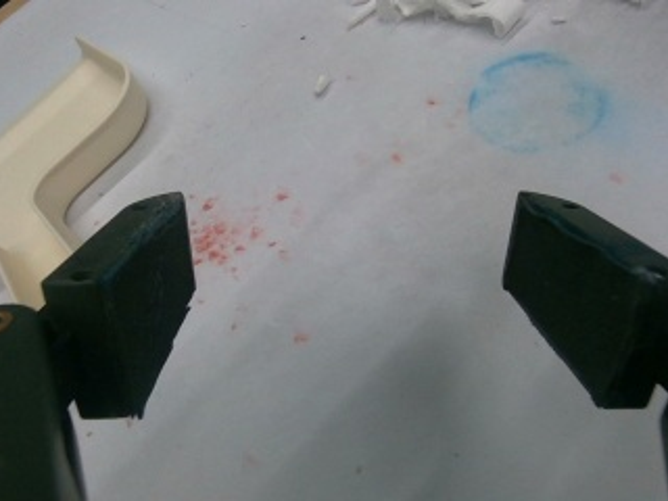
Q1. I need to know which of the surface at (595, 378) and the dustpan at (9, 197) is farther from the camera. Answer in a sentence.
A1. Of the two, the surface at (595, 378) and the dustpan at (9, 197), the farther is the dustpan at (9, 197).

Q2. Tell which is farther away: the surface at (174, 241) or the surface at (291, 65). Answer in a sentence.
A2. Of the surface at (174, 241) and the surface at (291, 65), the more distant from the viewpoint is the surface at (291, 65).

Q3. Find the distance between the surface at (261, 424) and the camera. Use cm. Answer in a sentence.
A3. The camera's distance to the surface at (261, 424) comes out to 13.1 cm.

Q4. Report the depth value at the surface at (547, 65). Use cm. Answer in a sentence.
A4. The range from the camera to the surface at (547, 65) is 16.9 cm.

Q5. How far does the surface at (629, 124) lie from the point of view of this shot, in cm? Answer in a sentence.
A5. The camera sees the surface at (629, 124) at a depth of 14.7 cm.

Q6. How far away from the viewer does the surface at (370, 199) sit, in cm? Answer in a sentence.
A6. Seen from the camera, the surface at (370, 199) lies at a depth of 16.0 cm.

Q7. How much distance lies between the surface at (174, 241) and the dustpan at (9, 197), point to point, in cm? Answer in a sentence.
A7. The segment joining the surface at (174, 241) and the dustpan at (9, 197) has a length of 18.1 cm.

